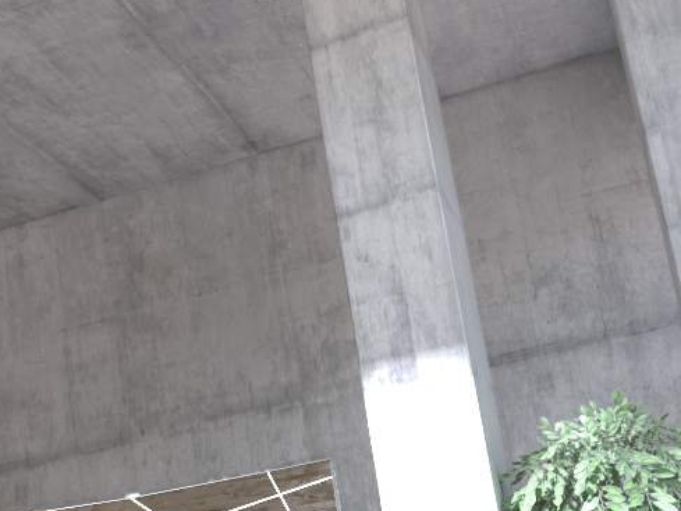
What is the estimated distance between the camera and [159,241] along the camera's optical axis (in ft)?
29.2

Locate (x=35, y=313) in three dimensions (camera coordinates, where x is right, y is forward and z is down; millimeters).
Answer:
(-2286, 9025, 429)

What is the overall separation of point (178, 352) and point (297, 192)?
4.59 ft

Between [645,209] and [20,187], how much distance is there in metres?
4.26

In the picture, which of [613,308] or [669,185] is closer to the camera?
[669,185]

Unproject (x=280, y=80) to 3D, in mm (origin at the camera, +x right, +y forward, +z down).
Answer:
(-392, 7985, -1100)

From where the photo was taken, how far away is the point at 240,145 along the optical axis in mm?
8719

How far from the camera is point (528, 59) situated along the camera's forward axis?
8.30m

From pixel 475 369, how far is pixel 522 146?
4.01 metres

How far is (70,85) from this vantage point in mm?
7586

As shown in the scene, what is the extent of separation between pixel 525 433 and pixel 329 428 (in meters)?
1.28

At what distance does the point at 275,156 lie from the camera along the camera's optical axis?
348 inches

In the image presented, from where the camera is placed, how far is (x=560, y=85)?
8.40 m

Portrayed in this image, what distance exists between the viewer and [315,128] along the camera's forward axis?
8682 mm

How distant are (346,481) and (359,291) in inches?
140

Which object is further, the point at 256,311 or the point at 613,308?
the point at 256,311

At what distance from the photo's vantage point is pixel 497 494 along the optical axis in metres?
4.36

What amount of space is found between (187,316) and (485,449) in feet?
15.1

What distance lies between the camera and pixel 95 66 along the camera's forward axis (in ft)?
24.4

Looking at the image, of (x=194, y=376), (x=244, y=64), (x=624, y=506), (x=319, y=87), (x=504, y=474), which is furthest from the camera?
(x=194, y=376)

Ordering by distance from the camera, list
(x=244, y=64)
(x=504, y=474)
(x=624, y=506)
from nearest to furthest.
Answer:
1. (x=624, y=506)
2. (x=504, y=474)
3. (x=244, y=64)

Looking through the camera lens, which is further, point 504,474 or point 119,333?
point 119,333

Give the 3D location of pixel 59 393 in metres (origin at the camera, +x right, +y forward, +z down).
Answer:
(-2.06, 8.77, 1.00)
